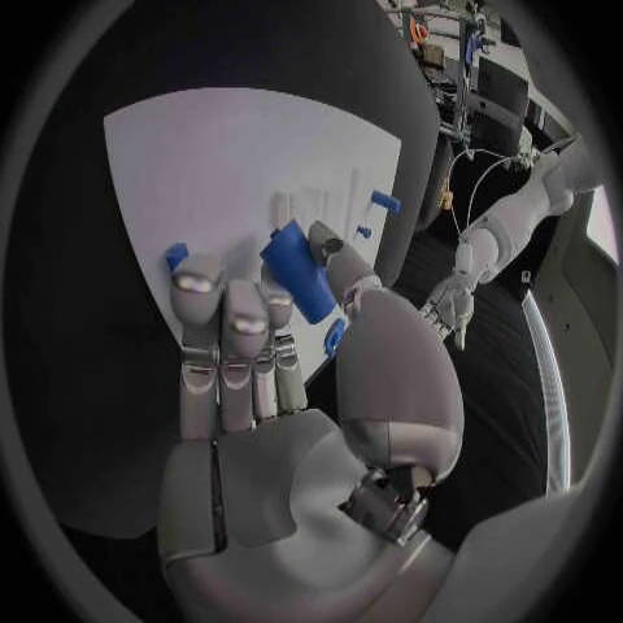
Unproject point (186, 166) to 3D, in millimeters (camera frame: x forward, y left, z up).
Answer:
(76, 72, 69)

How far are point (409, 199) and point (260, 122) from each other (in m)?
0.473

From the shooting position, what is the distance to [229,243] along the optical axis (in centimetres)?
12.2

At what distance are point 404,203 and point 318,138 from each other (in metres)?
0.365

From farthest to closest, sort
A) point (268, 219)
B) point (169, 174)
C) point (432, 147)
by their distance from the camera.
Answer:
1. point (432, 147)
2. point (268, 219)
3. point (169, 174)

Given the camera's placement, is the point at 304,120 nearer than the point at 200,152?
No

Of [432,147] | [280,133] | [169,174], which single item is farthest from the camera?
[432,147]

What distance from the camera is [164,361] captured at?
4.62 inches

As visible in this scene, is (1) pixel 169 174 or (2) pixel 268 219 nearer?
(1) pixel 169 174

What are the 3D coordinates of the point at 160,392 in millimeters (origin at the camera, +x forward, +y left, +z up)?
(121, 136, -61)

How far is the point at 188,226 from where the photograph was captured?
94 millimetres

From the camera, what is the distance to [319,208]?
173mm

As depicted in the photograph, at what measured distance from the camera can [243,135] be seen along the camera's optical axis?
91 mm

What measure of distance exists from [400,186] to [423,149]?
180 millimetres

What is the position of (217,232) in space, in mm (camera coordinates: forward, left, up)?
(111, 64, 45)

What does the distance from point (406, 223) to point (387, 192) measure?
27.6 centimetres

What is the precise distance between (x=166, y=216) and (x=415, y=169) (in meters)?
0.526

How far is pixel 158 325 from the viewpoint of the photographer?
0.104m

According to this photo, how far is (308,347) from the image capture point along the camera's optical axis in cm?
30.2

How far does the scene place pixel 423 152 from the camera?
34.6 centimetres

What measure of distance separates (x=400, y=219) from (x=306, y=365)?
39.1cm

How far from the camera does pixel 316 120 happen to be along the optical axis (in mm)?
119

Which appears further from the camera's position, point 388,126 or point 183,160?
point 388,126
